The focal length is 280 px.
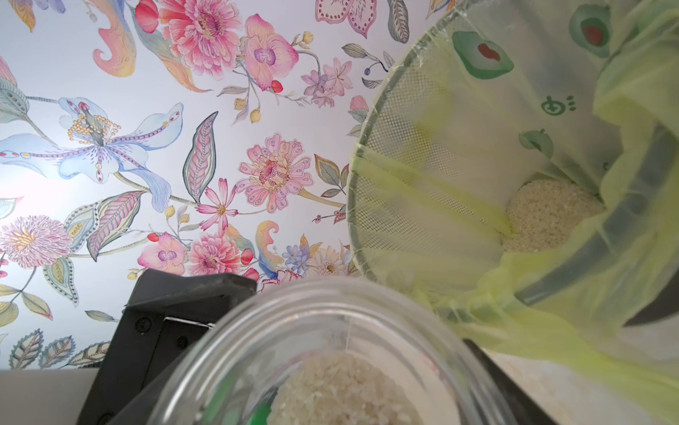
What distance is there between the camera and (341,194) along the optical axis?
62.2 centimetres

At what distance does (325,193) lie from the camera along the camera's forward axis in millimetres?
607

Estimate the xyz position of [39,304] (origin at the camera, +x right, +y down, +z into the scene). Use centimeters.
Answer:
(-55.9, 16.0, 49.6)

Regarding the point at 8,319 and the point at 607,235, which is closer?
the point at 607,235

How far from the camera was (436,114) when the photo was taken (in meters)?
0.286

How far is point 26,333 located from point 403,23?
2.958 feet

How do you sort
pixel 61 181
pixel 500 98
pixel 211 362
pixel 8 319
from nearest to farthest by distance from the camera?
pixel 211 362 < pixel 500 98 < pixel 61 181 < pixel 8 319

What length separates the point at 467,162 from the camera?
1.040 feet

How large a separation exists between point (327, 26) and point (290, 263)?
464mm

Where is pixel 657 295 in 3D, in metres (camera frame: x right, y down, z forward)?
(0.146, 0.036, 0.132)

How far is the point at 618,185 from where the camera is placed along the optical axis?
113 mm

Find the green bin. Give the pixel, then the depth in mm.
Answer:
(415, 161), 307 mm

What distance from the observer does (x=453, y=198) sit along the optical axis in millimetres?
330

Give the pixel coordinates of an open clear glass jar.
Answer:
[245,353]

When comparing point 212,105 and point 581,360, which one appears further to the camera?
point 212,105

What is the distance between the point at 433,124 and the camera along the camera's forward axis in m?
0.292

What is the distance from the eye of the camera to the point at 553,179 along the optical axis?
341 millimetres

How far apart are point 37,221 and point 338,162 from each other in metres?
0.537

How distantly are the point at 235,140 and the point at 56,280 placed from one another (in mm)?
406
